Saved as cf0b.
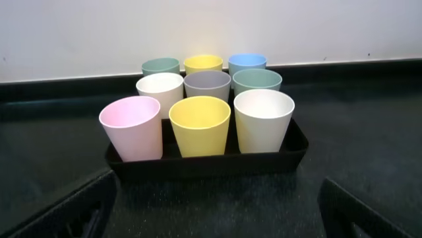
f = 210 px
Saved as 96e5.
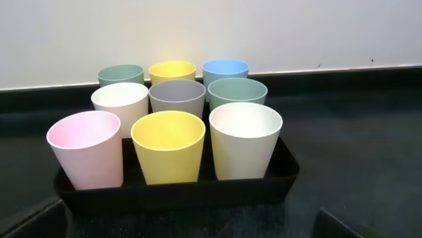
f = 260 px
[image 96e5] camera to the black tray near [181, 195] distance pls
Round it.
About 27 cm.
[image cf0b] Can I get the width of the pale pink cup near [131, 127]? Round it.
About 7 cm.
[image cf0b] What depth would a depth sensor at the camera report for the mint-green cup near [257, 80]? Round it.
About 36 cm.
